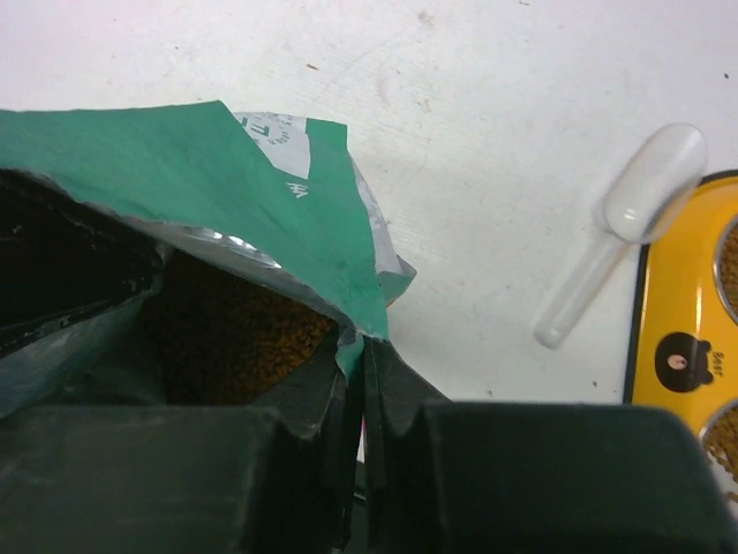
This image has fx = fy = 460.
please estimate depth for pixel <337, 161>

That's 0.187 meters.

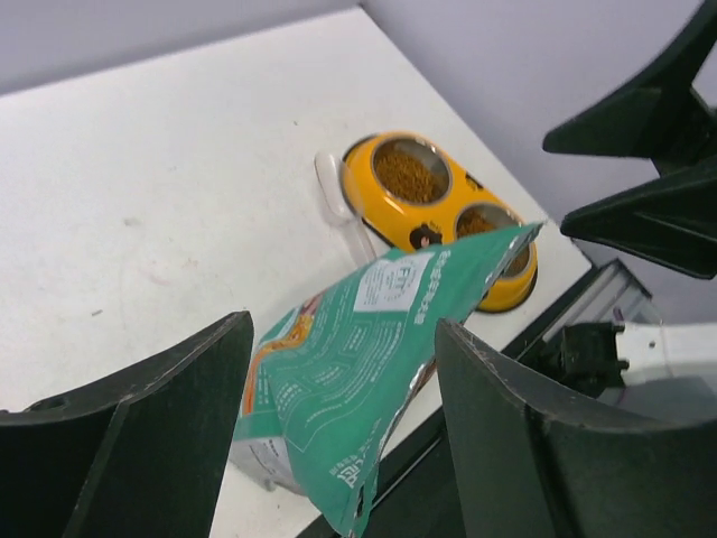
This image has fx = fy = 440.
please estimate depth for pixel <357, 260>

That's 0.657 meters.

